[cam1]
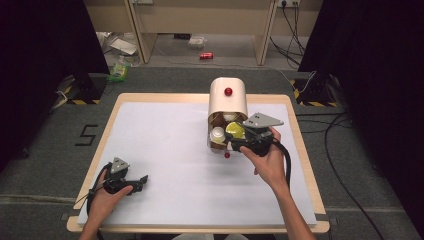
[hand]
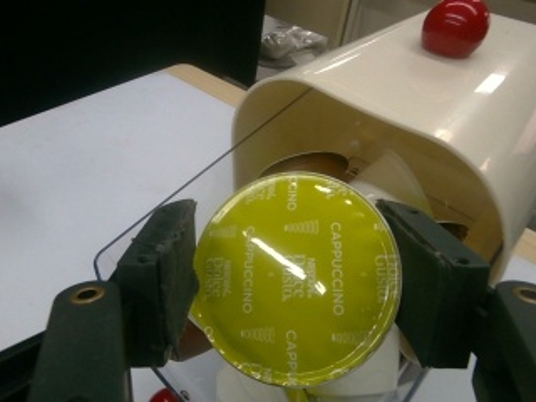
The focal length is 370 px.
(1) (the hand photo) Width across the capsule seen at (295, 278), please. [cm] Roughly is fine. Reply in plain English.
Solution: The capsule seen at (295, 278) has a width of 5 cm.
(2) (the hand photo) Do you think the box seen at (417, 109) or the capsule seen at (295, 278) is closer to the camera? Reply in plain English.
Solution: Depth-wise, of the box seen at (417, 109) and the capsule seen at (295, 278), the nearer is the capsule.
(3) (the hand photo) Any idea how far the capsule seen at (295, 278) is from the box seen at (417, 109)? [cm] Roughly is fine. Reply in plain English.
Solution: The 3D distance between the capsule seen at (295, 278) and the box seen at (417, 109) comes to 8 cm.
